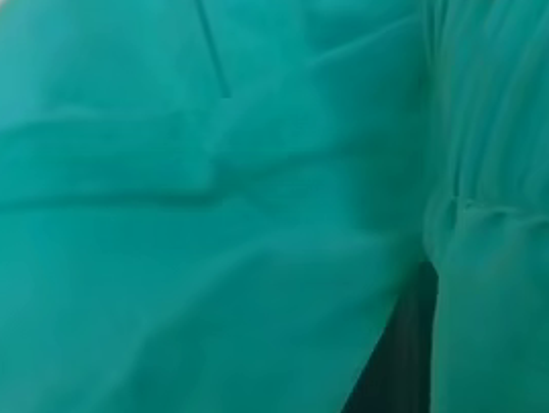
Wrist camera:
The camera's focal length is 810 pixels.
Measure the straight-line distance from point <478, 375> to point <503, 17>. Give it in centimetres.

Close to 2.8cm.

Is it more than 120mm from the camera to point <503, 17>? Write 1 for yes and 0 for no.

0

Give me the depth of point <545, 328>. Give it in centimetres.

Maybe 6.0cm.

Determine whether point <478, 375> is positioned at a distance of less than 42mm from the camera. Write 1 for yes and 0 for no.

0

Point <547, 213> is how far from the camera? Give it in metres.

About 0.060m from the camera.

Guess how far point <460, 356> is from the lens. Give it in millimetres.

Somewhere near 62mm.

